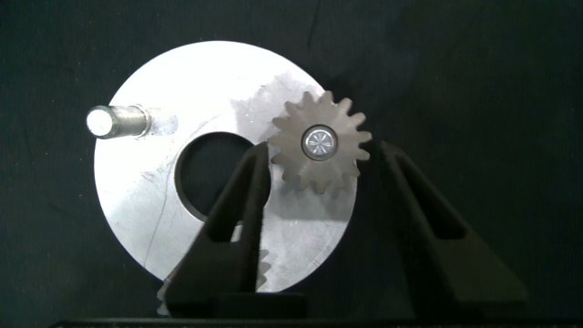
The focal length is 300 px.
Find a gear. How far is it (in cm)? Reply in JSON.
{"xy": [319, 139], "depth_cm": 11.7}
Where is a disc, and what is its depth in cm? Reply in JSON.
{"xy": [215, 87], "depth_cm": 14.5}
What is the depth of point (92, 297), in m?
0.18
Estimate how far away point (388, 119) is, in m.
0.15
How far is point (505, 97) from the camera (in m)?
0.15
